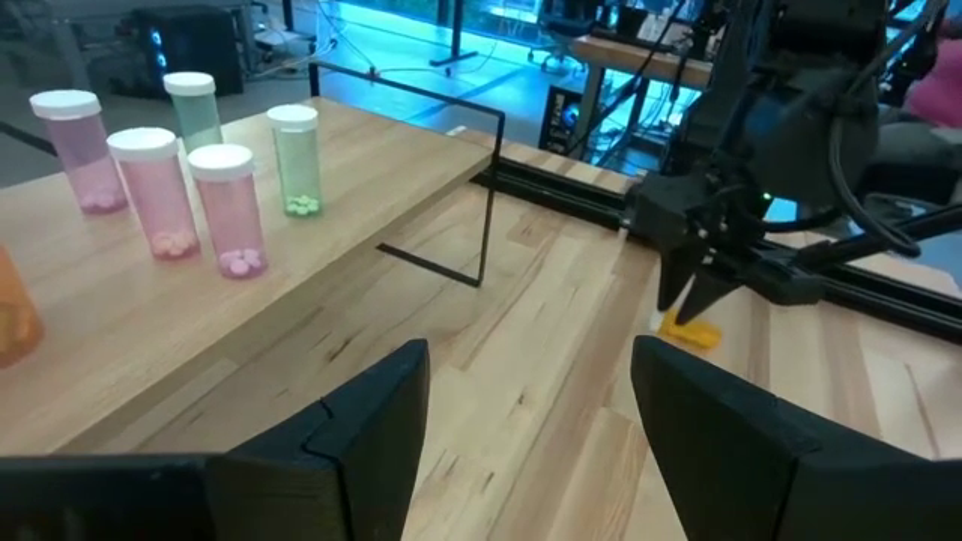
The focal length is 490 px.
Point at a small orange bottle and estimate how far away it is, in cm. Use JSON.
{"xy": [21, 328], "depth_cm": 18.9}
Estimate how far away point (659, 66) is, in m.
1.735
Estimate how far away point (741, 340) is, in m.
0.486
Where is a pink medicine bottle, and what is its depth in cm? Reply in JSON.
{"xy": [221, 163], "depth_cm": 21.2}
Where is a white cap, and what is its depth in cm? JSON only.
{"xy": [57, 104], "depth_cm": 23.9}
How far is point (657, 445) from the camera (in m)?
0.093
